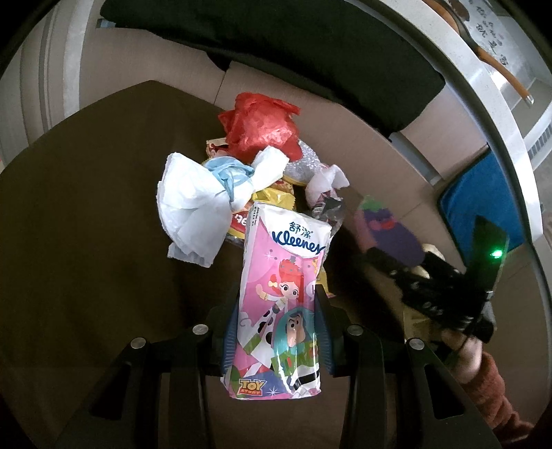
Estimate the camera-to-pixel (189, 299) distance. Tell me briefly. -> Roughly 148 mm from the viewpoint.
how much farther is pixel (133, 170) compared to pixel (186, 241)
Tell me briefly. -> Pixel (133, 170) sits 32 mm further back.
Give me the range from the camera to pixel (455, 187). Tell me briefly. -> Pixel (455, 187) sits about 289 mm away.
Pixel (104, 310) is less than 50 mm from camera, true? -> No
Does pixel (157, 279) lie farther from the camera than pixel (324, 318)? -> Yes
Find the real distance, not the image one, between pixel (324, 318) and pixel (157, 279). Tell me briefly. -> I get 125 mm.
